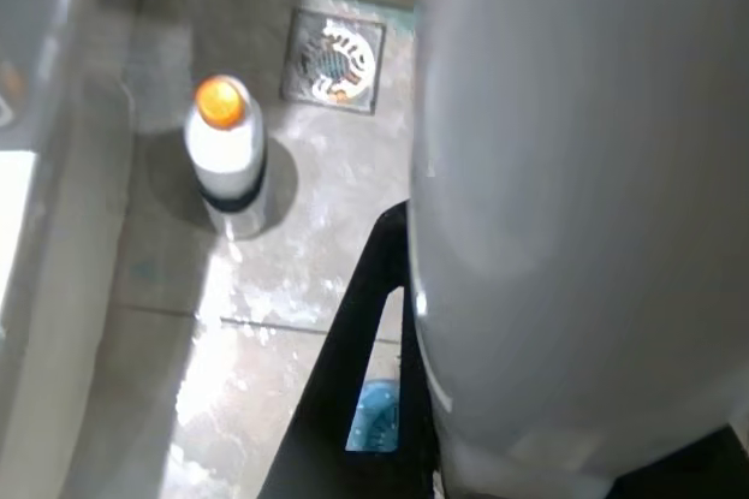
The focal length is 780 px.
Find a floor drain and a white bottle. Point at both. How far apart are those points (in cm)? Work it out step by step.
Floor drain: pixel (331, 75), depth ≈ 86.9 cm
White bottle: pixel (224, 126), depth ≈ 54.6 cm
Difference in the image plane ≈ 12.3 cm
Depth difference = 86.9 - 54.6 = 32.3 cm
Straight-line distance = √(difference in the image plane² + depth difference²) = √(12.3² + 32.3²) = 34.6 cm
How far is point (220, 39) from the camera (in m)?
0.870
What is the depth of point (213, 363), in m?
0.790
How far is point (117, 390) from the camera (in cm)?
76.9
